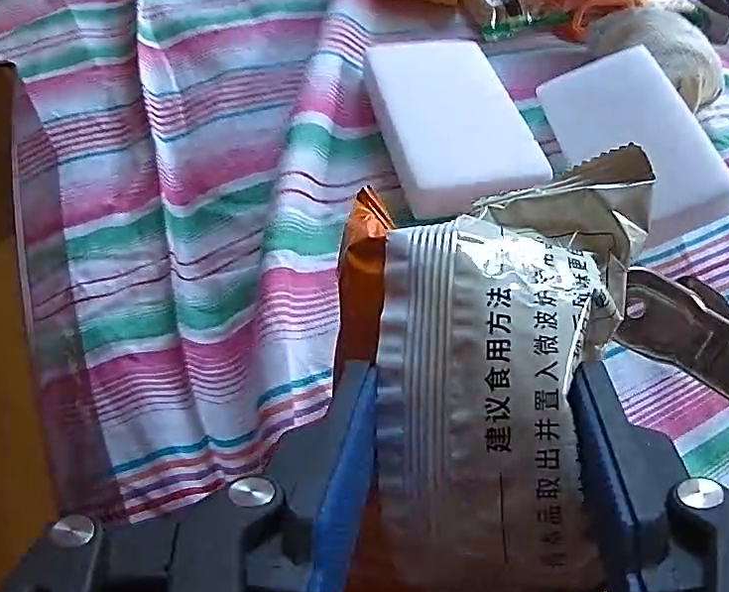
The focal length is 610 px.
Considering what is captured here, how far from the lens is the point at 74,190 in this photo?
0.246 meters

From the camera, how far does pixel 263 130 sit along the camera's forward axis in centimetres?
26.4

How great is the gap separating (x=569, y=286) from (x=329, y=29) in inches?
8.37

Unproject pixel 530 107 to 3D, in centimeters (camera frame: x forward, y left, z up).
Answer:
(28.2, -8.1, 9.3)

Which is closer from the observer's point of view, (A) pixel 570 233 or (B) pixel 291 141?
(A) pixel 570 233

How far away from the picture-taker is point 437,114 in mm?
245

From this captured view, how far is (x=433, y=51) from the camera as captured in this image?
0.885 ft

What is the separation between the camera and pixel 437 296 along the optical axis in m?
0.116

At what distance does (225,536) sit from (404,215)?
0.175 meters

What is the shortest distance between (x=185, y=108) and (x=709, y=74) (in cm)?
26.0

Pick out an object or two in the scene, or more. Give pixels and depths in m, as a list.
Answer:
- food packet (487,366): 0.110 m

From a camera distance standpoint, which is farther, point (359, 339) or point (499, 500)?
point (359, 339)

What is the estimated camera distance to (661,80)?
0.763ft

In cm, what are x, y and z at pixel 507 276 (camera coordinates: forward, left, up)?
(11.7, -2.8, 0.4)

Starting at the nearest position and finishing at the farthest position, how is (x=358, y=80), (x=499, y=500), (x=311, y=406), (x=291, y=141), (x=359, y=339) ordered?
(x=499, y=500) → (x=359, y=339) → (x=311, y=406) → (x=291, y=141) → (x=358, y=80)

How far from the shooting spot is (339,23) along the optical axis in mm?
282

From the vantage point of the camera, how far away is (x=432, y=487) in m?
0.107

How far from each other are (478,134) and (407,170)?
0.119 ft
